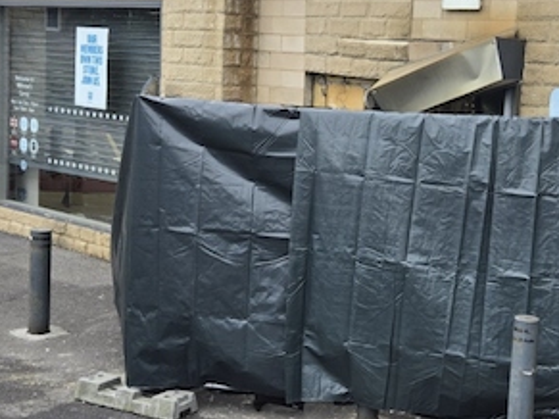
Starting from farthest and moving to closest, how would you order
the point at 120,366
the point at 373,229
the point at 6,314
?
1. the point at 6,314
2. the point at 120,366
3. the point at 373,229

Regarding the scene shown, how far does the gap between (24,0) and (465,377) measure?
7699 mm

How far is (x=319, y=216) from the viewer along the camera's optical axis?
6459mm

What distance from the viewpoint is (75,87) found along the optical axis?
37.8 feet

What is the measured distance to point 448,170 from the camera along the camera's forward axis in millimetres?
6176

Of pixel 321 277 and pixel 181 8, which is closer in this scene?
pixel 321 277

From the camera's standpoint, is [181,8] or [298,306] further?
[181,8]

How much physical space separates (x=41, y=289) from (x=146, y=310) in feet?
6.12

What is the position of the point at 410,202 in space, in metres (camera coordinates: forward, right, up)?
(6.28, 0.78, 0.04)

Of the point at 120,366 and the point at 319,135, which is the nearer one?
the point at 319,135

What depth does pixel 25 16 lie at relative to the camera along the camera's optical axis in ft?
40.0

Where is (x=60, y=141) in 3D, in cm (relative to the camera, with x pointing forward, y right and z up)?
(1179, -240, 75)

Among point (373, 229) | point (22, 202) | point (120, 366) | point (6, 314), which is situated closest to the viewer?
point (373, 229)

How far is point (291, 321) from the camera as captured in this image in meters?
6.47

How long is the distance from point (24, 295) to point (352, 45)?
3.69 meters

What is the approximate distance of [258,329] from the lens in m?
6.55

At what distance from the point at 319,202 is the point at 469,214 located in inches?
36.1

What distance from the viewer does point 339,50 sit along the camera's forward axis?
8.82m

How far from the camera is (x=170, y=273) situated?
6.72 metres

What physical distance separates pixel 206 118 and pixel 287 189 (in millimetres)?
678

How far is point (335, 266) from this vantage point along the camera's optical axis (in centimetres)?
645

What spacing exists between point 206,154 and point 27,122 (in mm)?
6193

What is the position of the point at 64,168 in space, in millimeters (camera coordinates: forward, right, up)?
(11778, -2352, 455)
